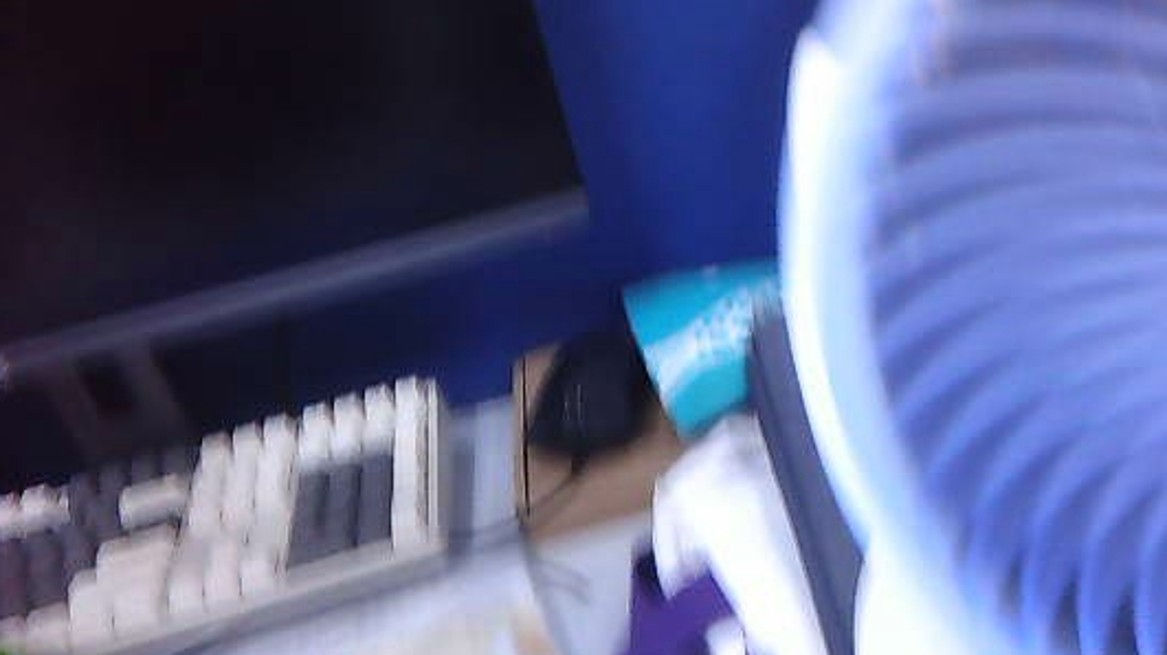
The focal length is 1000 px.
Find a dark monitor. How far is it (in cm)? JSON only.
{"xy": [236, 14], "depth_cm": 42.7}
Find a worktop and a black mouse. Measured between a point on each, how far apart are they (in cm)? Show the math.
Worktop: at (488, 486), depth ≈ 60.1 cm
Black mouse: at (581, 396), depth ≈ 60.1 cm
Gap in the image plane ≈ 7.7 cm
Depth gap = 60.1 − 60.1 = 0.0 cm
Total distance = √(gap in the image plane² + depth gap²) = √(7.7² + 0.0²) = 7.7 cm
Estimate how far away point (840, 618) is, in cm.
39.1
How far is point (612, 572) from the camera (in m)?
0.54
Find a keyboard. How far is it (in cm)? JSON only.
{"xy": [236, 519], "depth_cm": 58.5}
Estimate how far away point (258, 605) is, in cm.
52.8
